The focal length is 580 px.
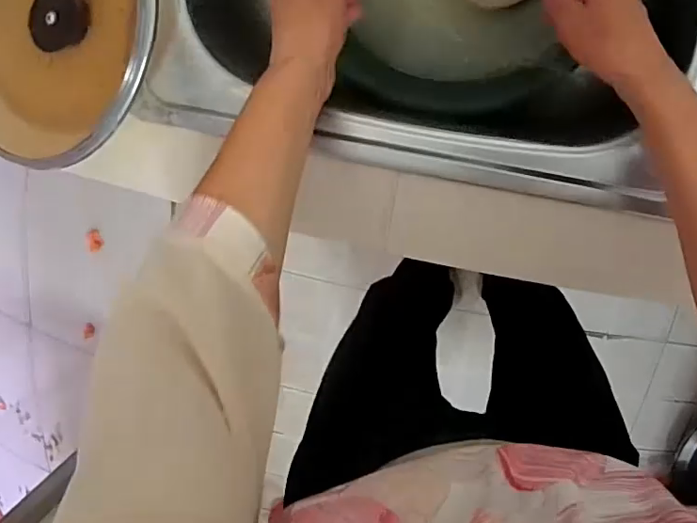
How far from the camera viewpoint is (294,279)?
116.6 cm

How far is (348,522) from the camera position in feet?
0.843

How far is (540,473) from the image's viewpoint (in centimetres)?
28.7

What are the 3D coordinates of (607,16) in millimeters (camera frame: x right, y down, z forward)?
(166, -151, 319)

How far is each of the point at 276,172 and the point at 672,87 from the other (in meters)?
0.252

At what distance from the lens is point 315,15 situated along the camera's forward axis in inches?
14.36

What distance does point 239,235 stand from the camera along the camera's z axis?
318mm

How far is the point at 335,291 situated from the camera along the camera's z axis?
1197 millimetres

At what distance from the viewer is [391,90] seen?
502mm

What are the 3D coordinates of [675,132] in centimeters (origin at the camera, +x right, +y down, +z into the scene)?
(19.6, -7.0, 30.0)

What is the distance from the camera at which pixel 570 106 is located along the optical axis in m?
0.513

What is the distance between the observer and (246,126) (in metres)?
0.350

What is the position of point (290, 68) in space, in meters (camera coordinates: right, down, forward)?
(-0.038, -0.123, 0.357)
